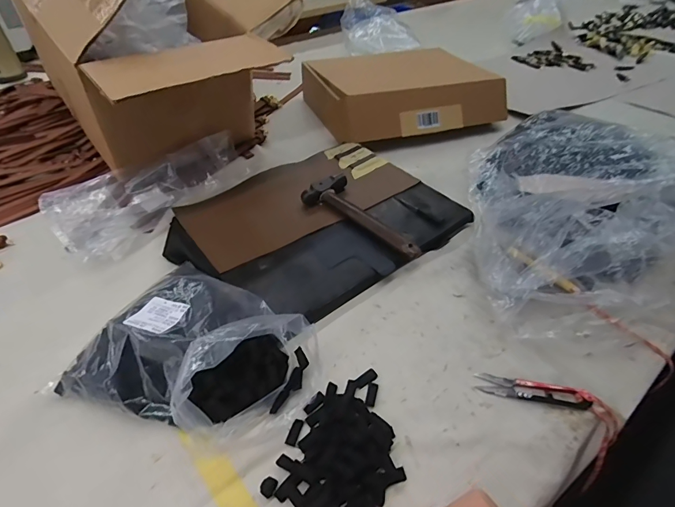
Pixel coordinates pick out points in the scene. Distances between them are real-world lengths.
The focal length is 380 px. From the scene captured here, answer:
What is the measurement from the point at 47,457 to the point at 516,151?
0.676 m

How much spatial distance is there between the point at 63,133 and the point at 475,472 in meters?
0.849

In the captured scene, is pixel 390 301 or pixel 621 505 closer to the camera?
pixel 390 301

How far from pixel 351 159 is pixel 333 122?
137mm

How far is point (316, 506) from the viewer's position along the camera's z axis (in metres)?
0.308

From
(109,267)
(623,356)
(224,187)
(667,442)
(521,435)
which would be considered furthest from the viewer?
(667,442)

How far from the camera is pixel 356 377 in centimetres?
38.9

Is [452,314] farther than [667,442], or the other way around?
[667,442]

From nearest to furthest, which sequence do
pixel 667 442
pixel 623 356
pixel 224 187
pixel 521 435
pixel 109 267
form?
pixel 521 435 → pixel 623 356 → pixel 109 267 → pixel 224 187 → pixel 667 442

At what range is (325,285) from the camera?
18.20 inches

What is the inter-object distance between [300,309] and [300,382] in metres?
0.084

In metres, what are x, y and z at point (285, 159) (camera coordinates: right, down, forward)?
(-0.095, -0.171, 0.695)

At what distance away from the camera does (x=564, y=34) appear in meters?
1.341

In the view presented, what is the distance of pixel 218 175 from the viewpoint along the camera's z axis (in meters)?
0.631

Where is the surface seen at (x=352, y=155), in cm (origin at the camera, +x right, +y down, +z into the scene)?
(2.7, -17.2, 66.7)

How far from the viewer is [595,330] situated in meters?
0.419

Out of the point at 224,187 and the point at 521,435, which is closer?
the point at 521,435

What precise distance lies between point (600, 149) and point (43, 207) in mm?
783

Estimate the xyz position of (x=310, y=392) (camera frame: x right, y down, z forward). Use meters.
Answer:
(-0.026, 0.130, 0.358)

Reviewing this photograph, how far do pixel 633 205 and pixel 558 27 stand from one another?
1162mm

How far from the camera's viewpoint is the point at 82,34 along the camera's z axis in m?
0.479

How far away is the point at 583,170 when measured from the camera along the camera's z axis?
49.9 cm

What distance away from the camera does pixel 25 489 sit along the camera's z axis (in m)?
0.325
